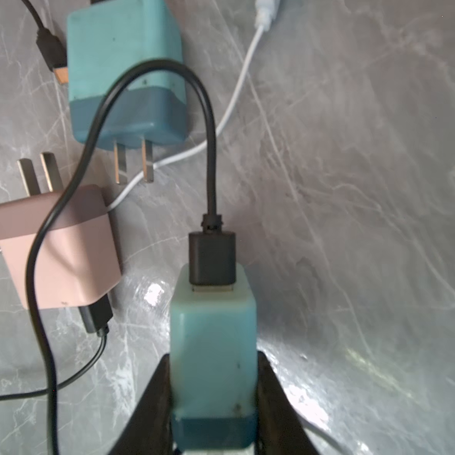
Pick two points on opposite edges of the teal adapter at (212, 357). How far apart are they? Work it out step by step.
Real size ≈ 2.6 cm
Edges: (170, 358), (257, 356)
Size in the image = √((257 - 170)² + (358 - 356)²) = 87 px
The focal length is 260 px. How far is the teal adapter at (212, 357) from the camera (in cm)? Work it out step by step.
Depth = focal length · real size / size in the image = 260 · 2.6 / 87 = 7.8 cm
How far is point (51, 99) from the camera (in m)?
0.13
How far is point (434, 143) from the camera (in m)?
0.09
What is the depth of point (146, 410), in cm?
6.8
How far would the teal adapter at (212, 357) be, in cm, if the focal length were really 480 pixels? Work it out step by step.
Depth = focal length · real size / size in the image = 480 · 2.6 / 87 = 14.3 cm
